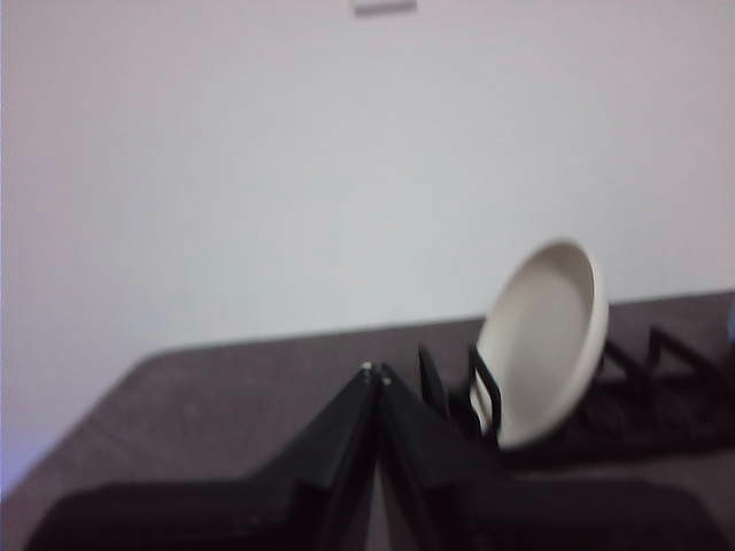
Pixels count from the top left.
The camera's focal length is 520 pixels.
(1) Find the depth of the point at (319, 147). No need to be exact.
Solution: It's roughly 76 centimetres from the lens.
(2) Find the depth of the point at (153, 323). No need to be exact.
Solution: It's roughly 80 centimetres from the lens.
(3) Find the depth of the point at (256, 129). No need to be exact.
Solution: It's roughly 74 centimetres from the lens.
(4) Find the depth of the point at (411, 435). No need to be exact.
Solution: It's roughly 9 centimetres from the lens.
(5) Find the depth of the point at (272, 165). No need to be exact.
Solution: It's roughly 76 centimetres from the lens.
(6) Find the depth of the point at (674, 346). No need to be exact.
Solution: It's roughly 53 centimetres from the lens.
